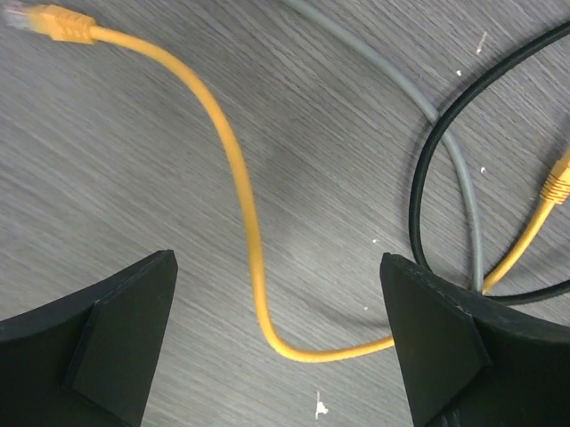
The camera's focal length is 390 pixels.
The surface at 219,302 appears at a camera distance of 9 in.
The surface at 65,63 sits 8 in from the camera.
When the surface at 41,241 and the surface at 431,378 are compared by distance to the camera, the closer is the surface at 431,378.
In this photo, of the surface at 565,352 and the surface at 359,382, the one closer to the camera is the surface at 565,352.
